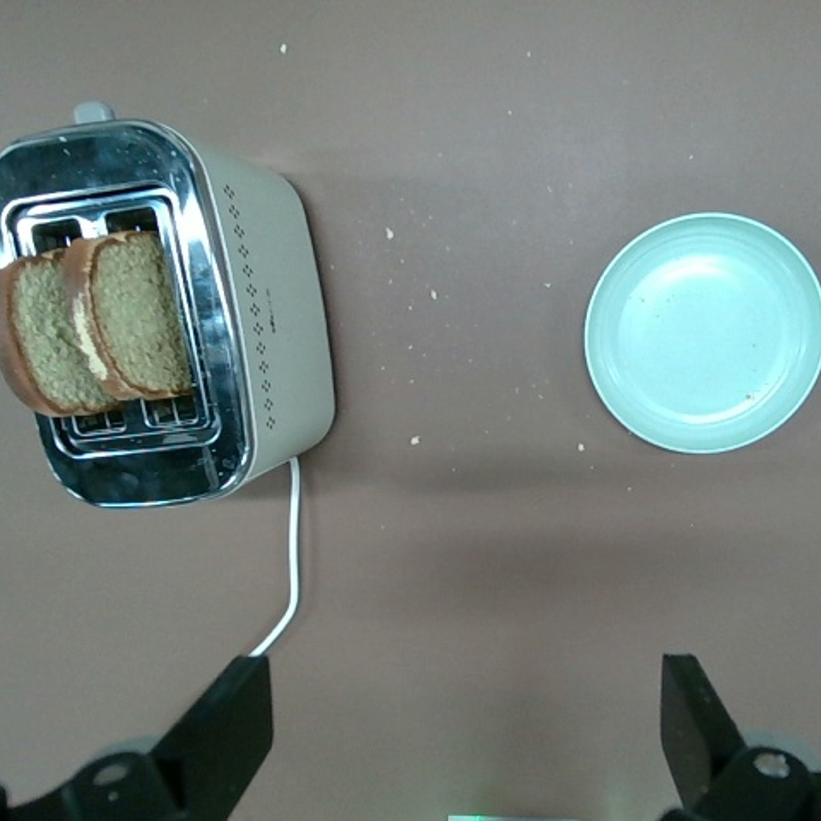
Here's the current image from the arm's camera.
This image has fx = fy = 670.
Which sits in front relative to the camera, the blue plate @ (707, 312) or the bread slice @ (125, 320)?

bread slice

The toaster @ (103, 175) and the bread slice @ (125, 320): distance? (Unit: inches) Digits only.

3.7

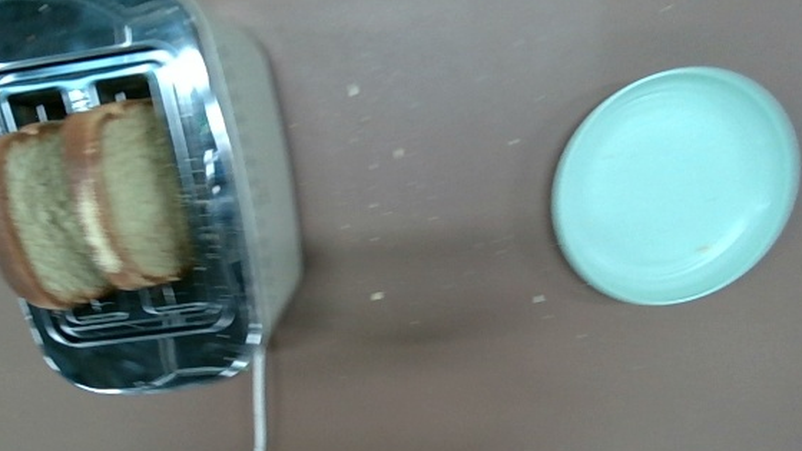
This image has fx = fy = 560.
Which sits in front relative to the camera, the mint-green plate @ (676, 178) or the bread slice @ (121, 159)?

bread slice

The mint-green plate @ (676, 178) and the bread slice @ (121, 159): distance? (Unit: inches) Digits only.

17.3

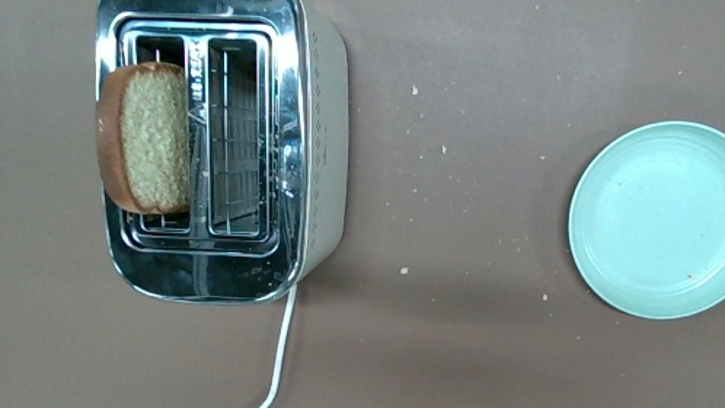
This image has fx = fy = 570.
Which sits in front relative to the camera, the mint-green plate @ (671, 203) or the toaster @ (264, 59)?

toaster

The mint-green plate @ (671, 203) and the bread slice @ (143, 153): distance? (Unit: inches) Digits only.

18.8

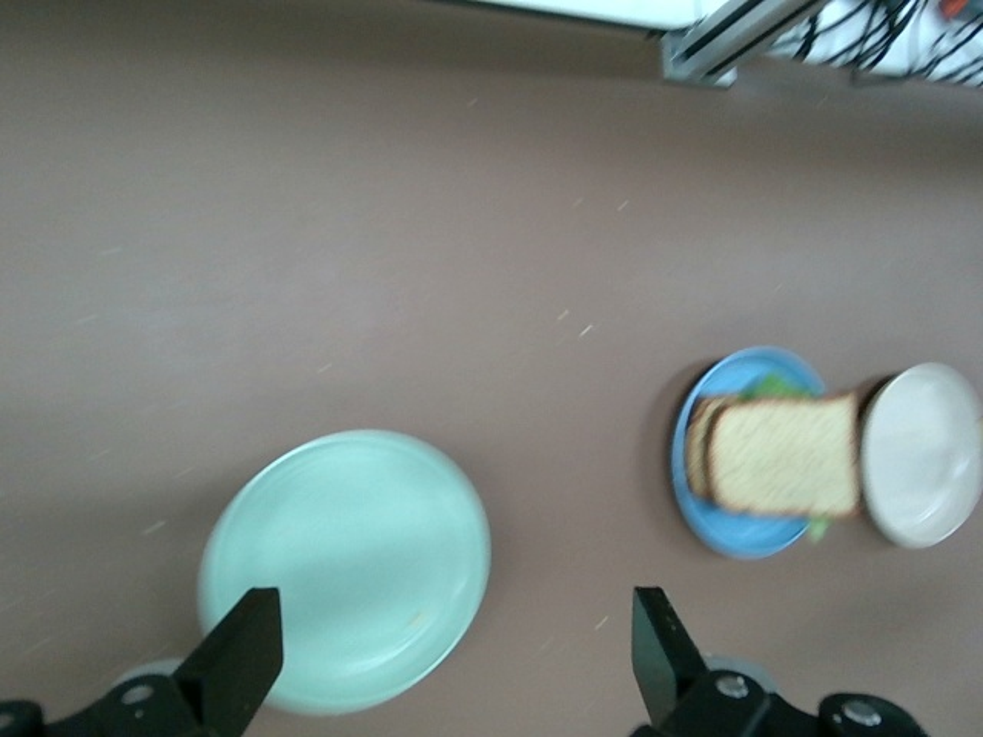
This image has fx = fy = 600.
Which sits in front relative to the camera, the bread slice @ (779, 453) or the mint-green plate @ (366, 525)?

mint-green plate

The mint-green plate @ (366, 525) and the blue plate @ (739, 536): distance? (Unit: inches) Digits only.

14.3

